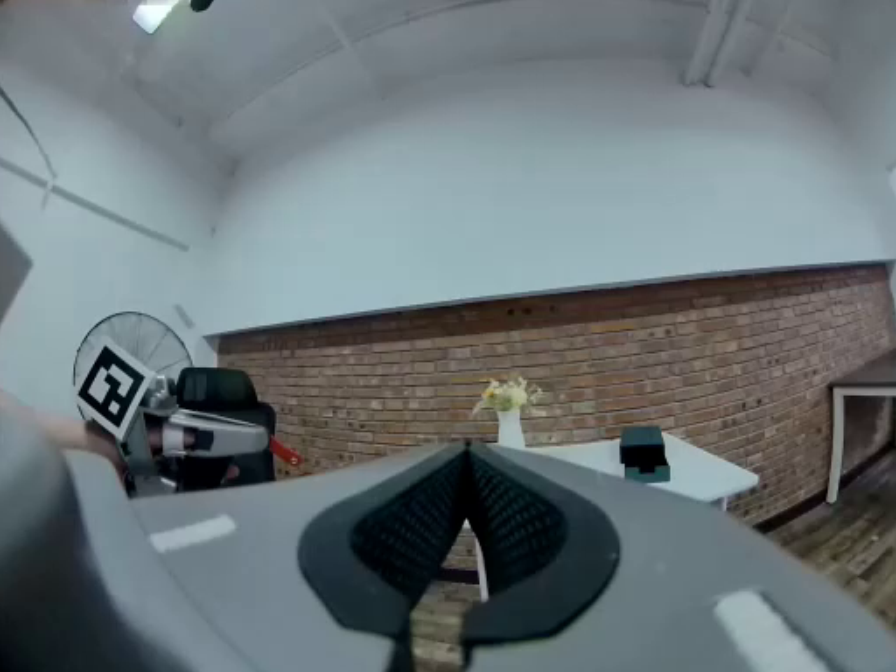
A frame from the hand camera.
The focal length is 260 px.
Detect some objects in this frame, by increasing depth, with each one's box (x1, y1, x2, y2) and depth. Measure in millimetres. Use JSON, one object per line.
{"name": "dark green box", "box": [620, 425, 670, 483], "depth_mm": 714}
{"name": "white flower vase", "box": [497, 408, 525, 448], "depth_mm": 807}

